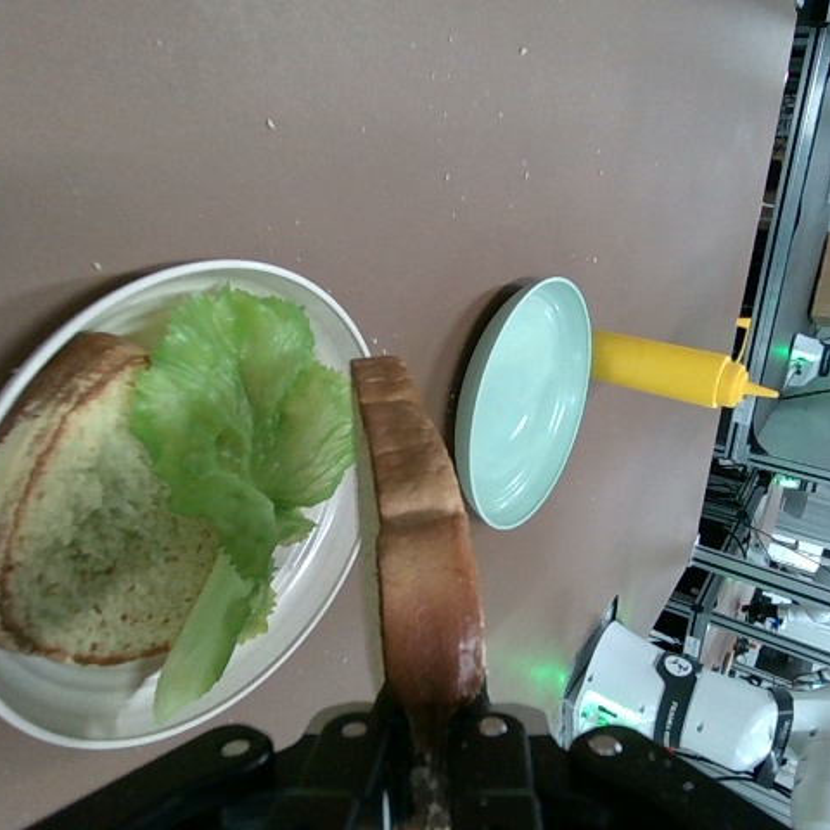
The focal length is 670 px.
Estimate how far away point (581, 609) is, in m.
0.886
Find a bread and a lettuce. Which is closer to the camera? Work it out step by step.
Bread: at (73, 566), depth ≈ 21.5 cm
Lettuce: at (242, 422), depth ≈ 24.3 cm
Comparison: 21.5 < 24.3
Closer: bread
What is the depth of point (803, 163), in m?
1.854
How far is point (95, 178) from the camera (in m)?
0.227
